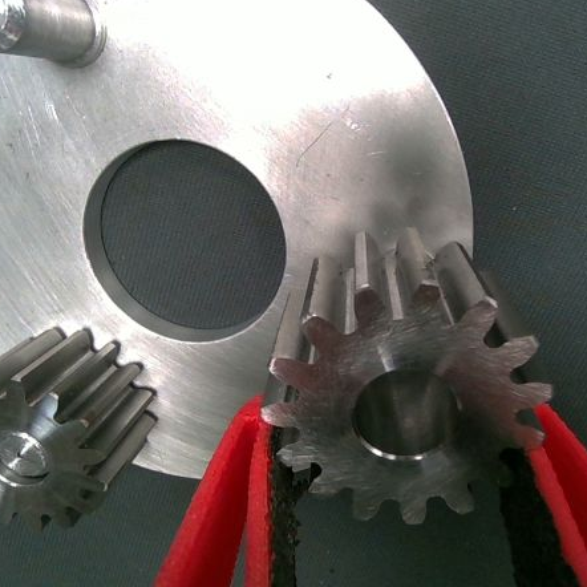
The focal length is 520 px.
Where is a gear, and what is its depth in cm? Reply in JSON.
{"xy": [407, 408], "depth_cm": 7.5}
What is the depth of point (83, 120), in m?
0.118
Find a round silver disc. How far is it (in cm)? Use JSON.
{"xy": [243, 52], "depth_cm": 11.0}
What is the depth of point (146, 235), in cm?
13.2
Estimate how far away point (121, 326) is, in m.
0.135
